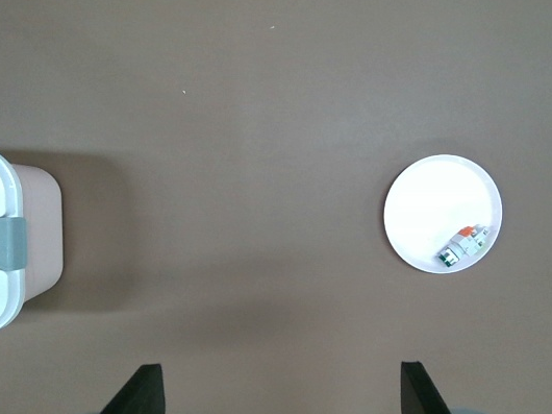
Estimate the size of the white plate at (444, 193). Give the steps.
True span ~ 18.2 cm
Edge pixels: (443, 155), (443, 272)
Apparent span = 272 - 155 = 117 px
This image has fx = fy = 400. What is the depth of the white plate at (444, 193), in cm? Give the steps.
Distance = focal length * true span / apparent span = 400 * 18.2 / 117 = 62.2 cm
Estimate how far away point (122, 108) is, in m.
0.623
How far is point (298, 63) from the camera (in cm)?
61.7
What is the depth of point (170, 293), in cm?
65.1
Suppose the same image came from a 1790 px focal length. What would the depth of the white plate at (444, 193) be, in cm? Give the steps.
Distance = focal length * true span / apparent span = 1790 * 18.2 / 117 = 278.4 cm
